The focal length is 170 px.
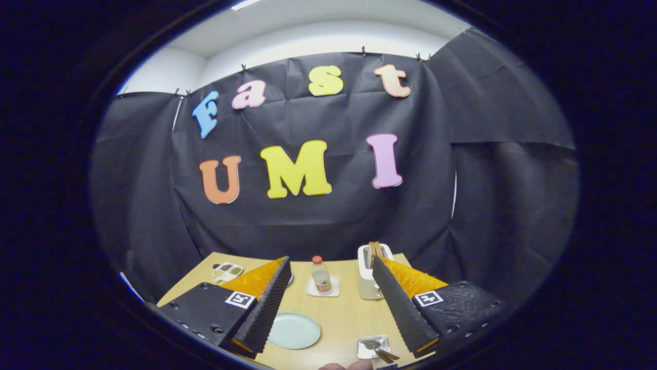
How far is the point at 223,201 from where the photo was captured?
31.95 inches

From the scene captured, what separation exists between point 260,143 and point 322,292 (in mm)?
840

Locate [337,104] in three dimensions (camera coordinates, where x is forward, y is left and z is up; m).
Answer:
(0.751, -0.022, 0.499)

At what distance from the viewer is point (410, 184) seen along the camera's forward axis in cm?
78.6

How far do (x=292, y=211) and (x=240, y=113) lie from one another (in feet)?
2.350

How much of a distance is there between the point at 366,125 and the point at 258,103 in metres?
0.617

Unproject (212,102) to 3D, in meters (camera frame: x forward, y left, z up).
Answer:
(0.723, 0.810, 0.662)

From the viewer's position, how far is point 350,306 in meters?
0.439

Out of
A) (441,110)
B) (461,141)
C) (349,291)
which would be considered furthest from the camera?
(441,110)

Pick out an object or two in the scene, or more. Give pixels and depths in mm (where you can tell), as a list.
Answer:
- small square metal cutlery holder (370,353)
- white toaster (368,275)
- small divided dish (227,271): 588 mm
- white square coaster (334,289): 538 mm
- wooden table (344,314)
- pale green round plate (294,332)

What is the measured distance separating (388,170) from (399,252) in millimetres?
549

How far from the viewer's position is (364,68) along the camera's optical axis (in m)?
0.712

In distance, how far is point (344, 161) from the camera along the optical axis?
79.1 centimetres

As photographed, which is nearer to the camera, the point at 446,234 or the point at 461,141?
the point at 461,141

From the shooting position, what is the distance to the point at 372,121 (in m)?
0.758

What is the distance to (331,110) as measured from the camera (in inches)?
29.82

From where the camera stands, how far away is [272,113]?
2.482 ft
